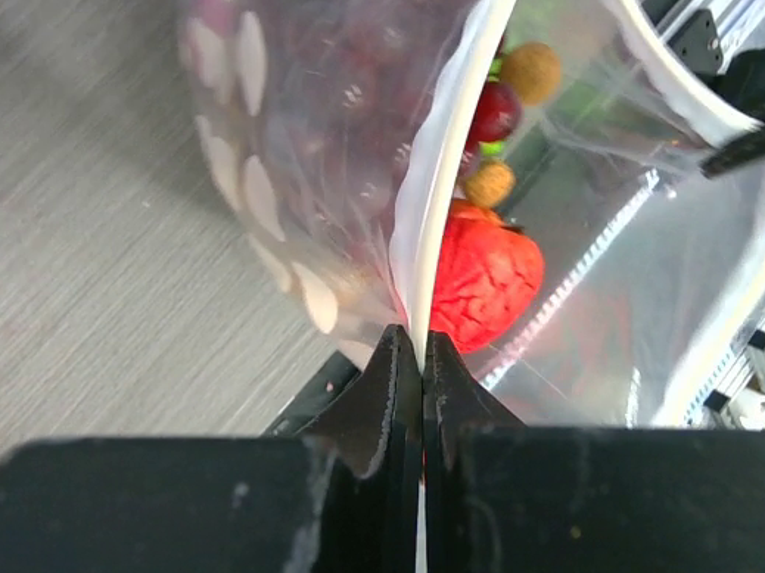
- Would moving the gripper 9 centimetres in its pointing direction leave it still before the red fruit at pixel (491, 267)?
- No.
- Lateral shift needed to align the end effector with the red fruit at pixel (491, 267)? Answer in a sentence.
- Seen from the wrist camera, the red fruit at pixel (491, 267) is offset from the fingertips by 2.9 centimetres to the right.
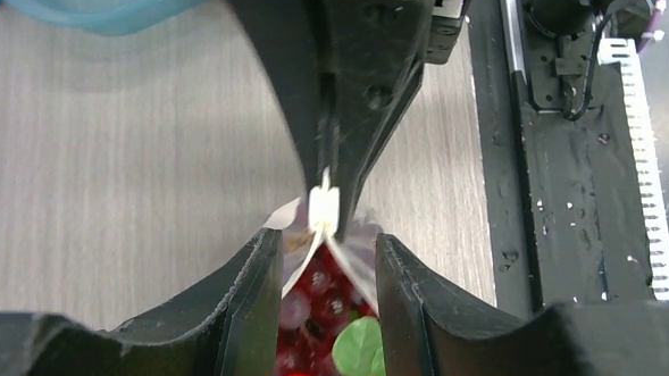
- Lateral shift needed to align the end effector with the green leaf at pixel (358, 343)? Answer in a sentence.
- Seen from the wrist camera, the green leaf at pixel (358, 343) is offset from the fingertips by 1.3 centimetres to the right.
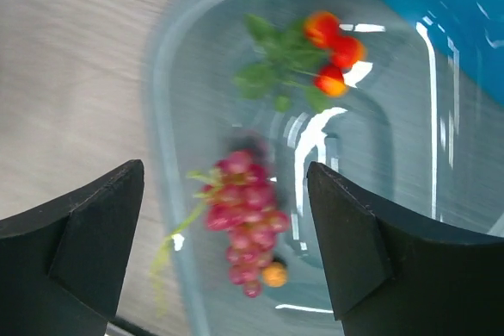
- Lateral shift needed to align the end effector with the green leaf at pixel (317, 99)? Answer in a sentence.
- Seen from the wrist camera, the green leaf at pixel (317, 99) is offset from the fingertips by 7.7 centimetres to the right.
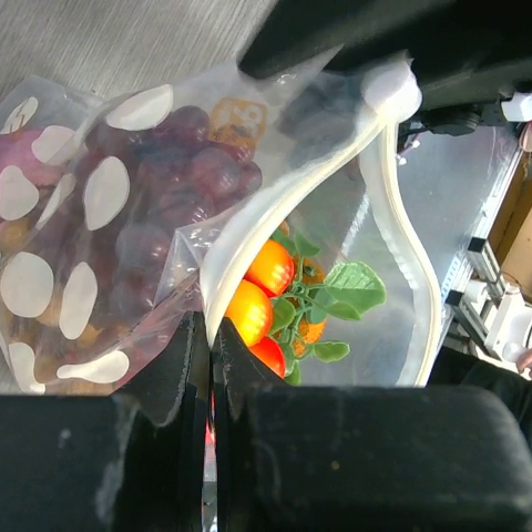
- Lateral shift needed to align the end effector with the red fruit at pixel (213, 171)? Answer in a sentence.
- Seen from the wrist camera, the red fruit at pixel (213, 171) is offset from the fingertips by 0.2 centimetres to the right.
